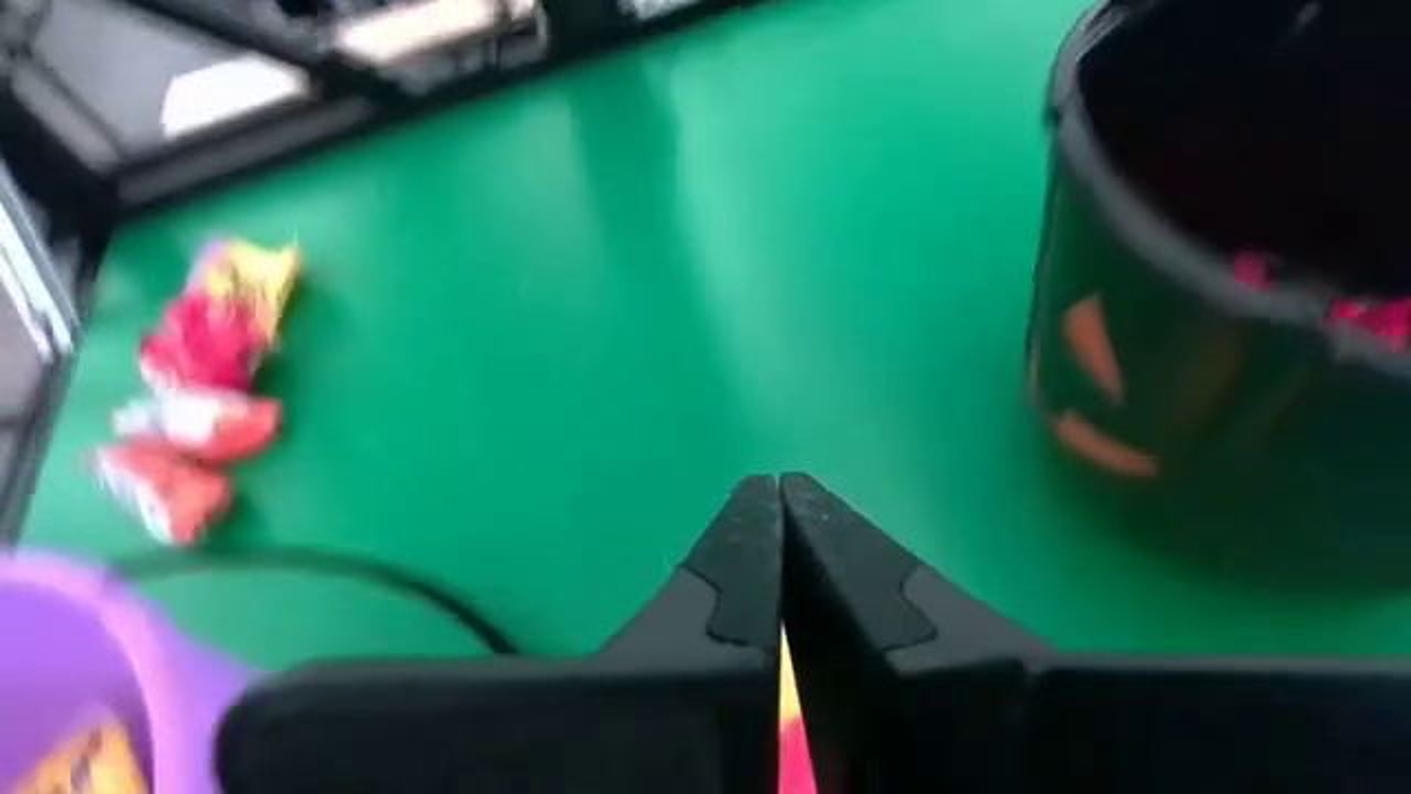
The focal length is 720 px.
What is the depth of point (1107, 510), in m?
0.254
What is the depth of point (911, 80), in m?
0.420
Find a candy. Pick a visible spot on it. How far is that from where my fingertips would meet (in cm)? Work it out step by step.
Where the fingertips would meet: pixel (772, 514), depth ≈ 10.9 cm
Candy: pixel (173, 495), depth ≈ 31.4 cm
Forward = object depth − fingertip depth = 31.4 − 10.9 = 20.5 cm
Right of the fingertips ≈ -24.5 cm
Down from the fingertips ≈ 2.7 cm
Distance = √(forward² + right² + down²) = √(20.5² + (-24.5)² + 2.7²) = 32.1 cm
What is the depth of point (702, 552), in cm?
8.0
